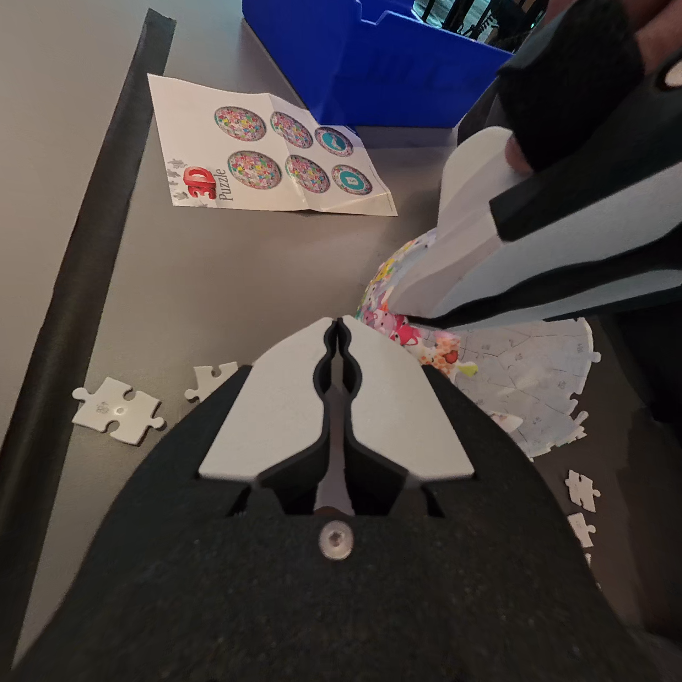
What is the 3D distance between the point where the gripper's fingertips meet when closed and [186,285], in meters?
0.113

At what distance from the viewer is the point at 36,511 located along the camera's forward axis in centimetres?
12.3

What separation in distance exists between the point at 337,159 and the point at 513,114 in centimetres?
28.1

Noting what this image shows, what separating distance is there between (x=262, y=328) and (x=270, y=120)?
225 mm

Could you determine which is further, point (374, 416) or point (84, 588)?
point (374, 416)

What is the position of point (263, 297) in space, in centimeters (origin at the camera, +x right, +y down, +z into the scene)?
(-5.6, -3.1, 20.6)

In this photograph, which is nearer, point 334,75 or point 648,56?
point 648,56

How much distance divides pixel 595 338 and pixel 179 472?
473 millimetres

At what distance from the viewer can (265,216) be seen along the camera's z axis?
23.6 centimetres

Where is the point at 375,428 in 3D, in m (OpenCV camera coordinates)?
(0.009, 0.023, 0.073)

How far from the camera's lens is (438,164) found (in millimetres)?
389

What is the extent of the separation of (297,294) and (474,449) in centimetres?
17.5

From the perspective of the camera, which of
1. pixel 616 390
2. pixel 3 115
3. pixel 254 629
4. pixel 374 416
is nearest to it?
pixel 254 629

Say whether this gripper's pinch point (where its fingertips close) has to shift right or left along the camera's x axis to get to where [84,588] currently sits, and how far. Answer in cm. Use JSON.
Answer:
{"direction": "left", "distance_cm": 4.1}

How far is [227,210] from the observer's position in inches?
8.83

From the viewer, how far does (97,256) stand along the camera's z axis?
173mm

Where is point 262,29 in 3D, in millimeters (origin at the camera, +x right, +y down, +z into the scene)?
(-90, -356, 327)

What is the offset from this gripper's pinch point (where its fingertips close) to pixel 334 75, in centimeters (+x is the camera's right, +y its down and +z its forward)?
(-0.5, -24.4, 13.0)

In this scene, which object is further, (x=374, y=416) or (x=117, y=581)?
(x=374, y=416)

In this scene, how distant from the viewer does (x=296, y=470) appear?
2.64 inches

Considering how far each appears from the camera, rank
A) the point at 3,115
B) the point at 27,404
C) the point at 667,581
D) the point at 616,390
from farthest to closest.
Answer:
the point at 616,390
the point at 667,581
the point at 3,115
the point at 27,404

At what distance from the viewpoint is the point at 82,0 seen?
0.829ft

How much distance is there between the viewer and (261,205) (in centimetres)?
24.0

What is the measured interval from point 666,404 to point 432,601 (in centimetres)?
50.7

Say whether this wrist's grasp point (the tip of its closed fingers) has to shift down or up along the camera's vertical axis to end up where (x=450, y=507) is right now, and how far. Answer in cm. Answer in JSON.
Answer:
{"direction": "down", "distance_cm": 4.3}

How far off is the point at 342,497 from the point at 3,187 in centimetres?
27.2

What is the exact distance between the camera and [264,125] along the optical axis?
0.278 metres
